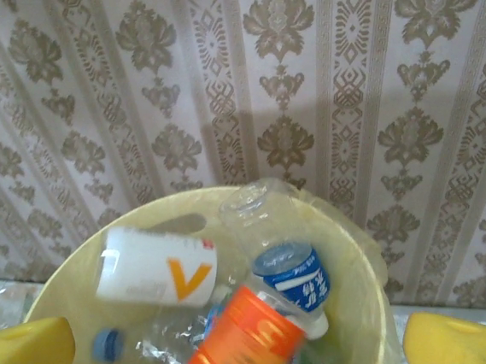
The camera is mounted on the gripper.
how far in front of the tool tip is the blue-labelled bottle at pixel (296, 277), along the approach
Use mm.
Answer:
~168 mm
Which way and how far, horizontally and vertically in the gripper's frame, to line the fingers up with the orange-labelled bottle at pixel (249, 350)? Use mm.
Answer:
right 9 mm / down 108 mm
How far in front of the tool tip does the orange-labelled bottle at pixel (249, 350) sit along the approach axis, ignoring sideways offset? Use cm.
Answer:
~9 cm
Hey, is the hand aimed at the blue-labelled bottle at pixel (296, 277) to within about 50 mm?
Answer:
no
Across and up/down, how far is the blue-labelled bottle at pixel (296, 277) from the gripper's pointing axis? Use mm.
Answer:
right 54 mm / down 109 mm
